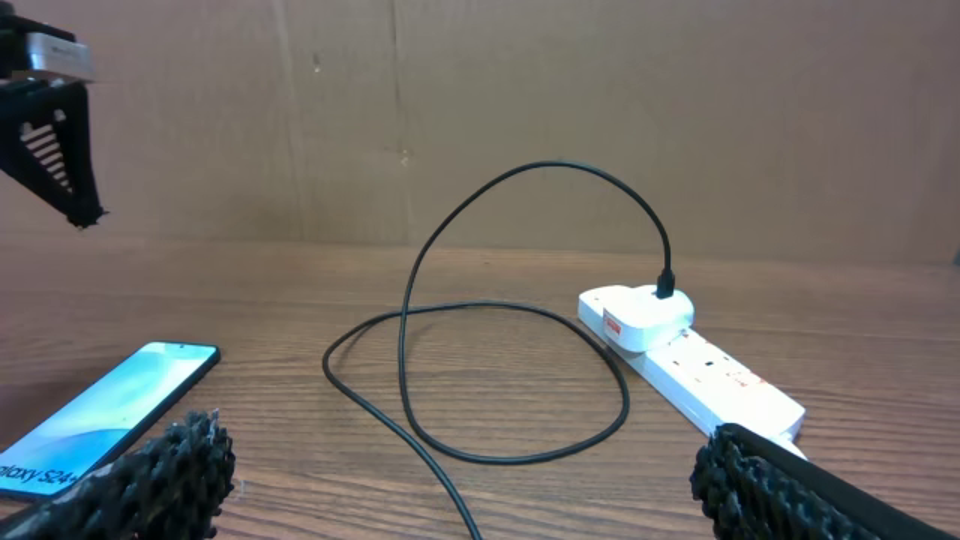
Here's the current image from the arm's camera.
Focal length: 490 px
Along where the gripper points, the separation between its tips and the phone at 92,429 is 0.19 m.
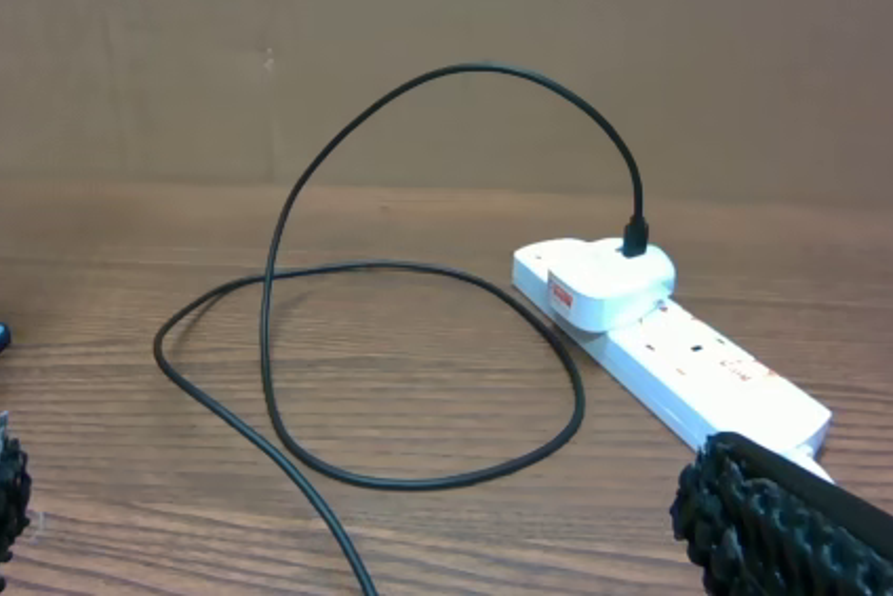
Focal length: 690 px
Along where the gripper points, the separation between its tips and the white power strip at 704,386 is 0.20 m.
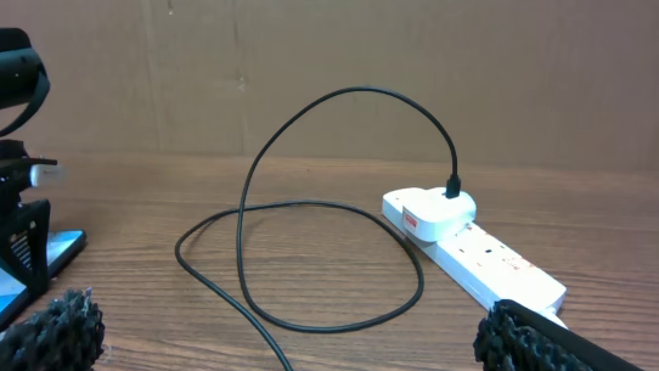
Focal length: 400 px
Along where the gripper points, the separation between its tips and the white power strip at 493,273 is 0.20 m.
